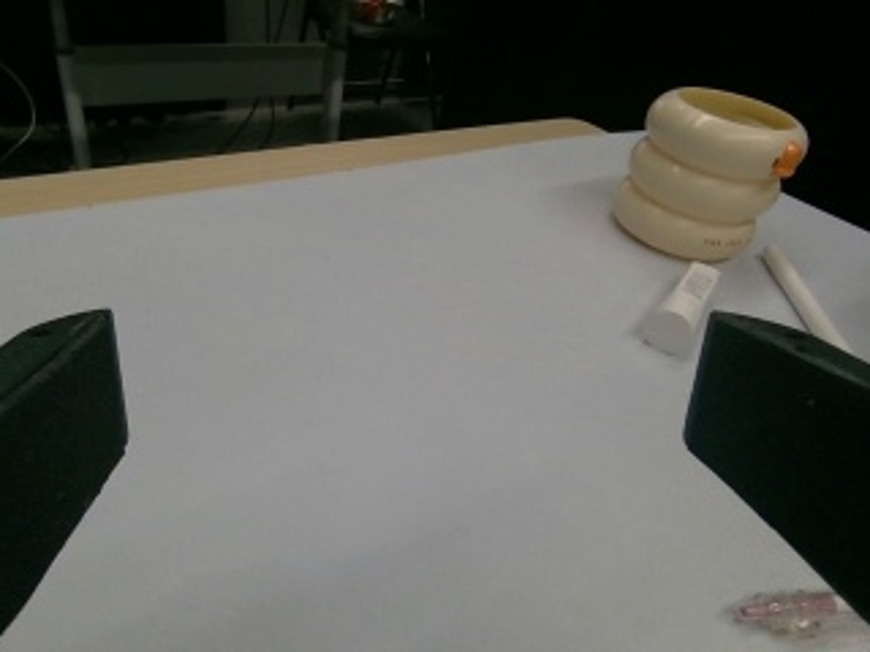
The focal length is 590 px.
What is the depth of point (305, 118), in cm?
221.4
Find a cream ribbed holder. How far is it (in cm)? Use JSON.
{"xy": [716, 153], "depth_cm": 38.3}
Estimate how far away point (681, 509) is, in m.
0.256
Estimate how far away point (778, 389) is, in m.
0.079
